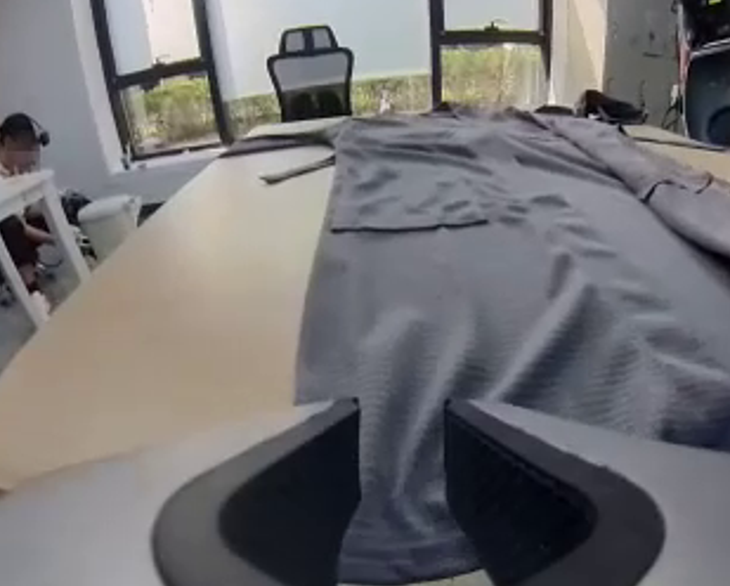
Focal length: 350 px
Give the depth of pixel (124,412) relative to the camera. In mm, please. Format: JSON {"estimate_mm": 184}
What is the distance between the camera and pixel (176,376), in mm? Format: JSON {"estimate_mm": 205}
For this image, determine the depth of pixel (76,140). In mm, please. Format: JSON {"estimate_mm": 2220}
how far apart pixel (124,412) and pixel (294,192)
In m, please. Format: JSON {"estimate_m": 0.329}
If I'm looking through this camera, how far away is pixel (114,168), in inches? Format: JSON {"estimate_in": 95.3}
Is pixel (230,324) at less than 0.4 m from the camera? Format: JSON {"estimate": true}
